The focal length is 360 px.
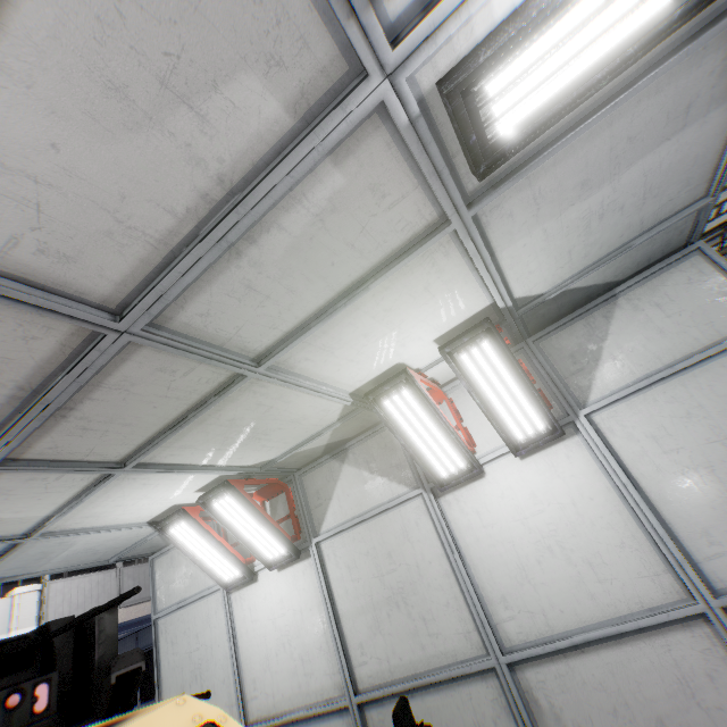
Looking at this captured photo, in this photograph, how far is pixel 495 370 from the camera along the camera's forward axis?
151 inches

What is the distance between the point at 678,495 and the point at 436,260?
3.28 meters

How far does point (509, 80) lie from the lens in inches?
67.3

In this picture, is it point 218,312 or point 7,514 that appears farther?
point 7,514

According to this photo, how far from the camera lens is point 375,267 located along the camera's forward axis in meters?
2.60

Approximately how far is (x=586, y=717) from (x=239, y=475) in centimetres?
462

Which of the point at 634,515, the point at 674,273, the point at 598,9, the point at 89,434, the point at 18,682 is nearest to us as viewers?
the point at 598,9

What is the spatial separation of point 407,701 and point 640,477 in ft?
10.6

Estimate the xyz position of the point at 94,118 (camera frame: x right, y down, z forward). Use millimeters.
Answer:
(-1022, -931, 1383)

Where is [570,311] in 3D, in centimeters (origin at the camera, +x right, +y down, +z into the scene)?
(253, -63, 444)

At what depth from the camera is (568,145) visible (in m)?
2.28

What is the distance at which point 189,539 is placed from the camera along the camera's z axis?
5.50 m

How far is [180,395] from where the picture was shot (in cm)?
309

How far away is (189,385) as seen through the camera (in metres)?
3.01

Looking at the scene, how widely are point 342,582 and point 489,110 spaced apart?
17.8ft

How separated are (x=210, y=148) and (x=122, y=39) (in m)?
0.42

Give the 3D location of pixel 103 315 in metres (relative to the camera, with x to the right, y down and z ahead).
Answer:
(-1.50, -0.28, 2.11)

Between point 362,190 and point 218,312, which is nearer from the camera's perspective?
point 362,190

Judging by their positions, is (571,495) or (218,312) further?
(571,495)

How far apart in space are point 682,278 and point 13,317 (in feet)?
18.7

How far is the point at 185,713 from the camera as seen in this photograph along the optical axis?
1850 millimetres

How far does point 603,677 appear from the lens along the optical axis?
11.2ft

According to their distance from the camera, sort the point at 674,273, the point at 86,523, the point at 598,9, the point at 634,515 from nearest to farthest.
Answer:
the point at 598,9 < the point at 634,515 < the point at 674,273 < the point at 86,523
